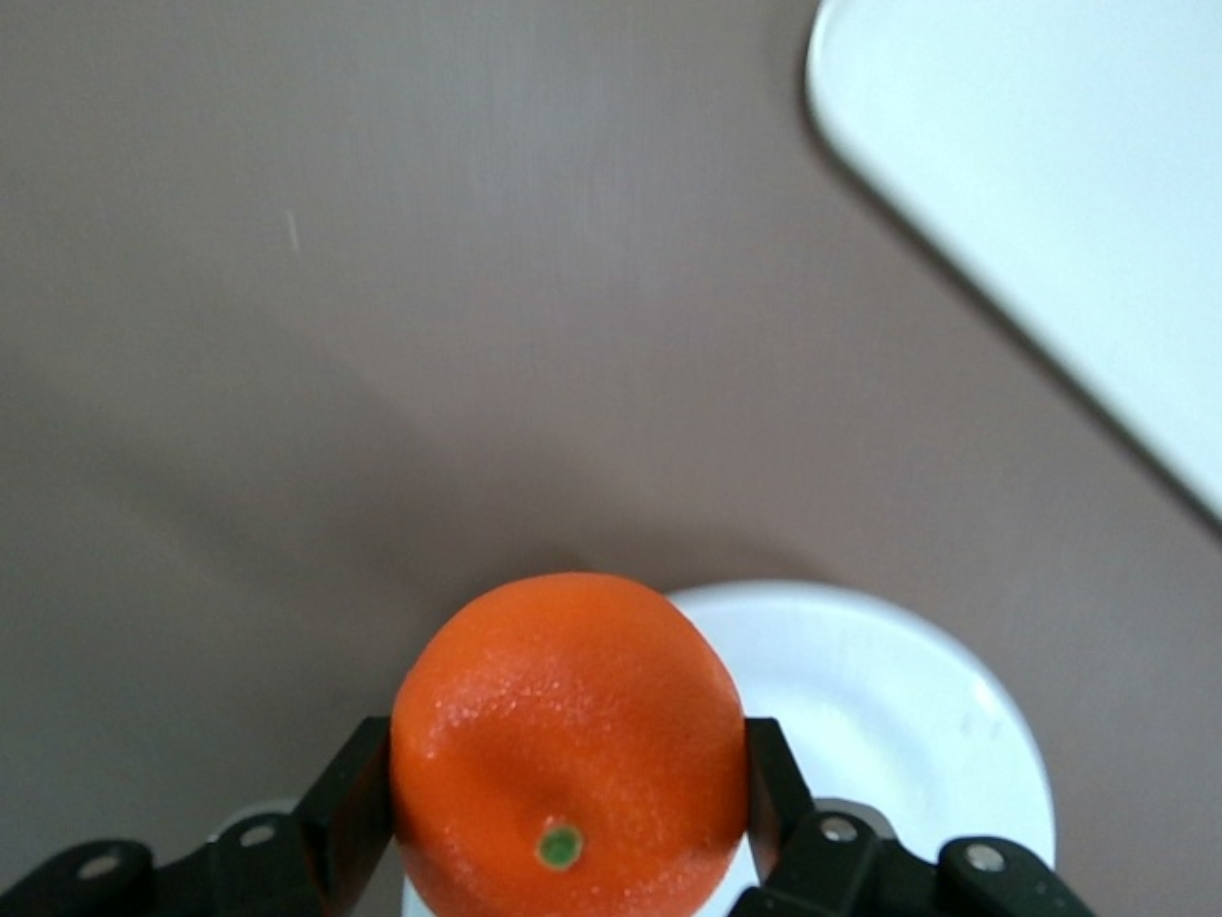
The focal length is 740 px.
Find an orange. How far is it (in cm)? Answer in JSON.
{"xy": [569, 744], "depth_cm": 13.2}
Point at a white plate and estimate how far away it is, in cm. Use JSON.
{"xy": [902, 726], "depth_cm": 25.3}
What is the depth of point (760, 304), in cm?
25.2
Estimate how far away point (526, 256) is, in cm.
24.0
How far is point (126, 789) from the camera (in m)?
0.254
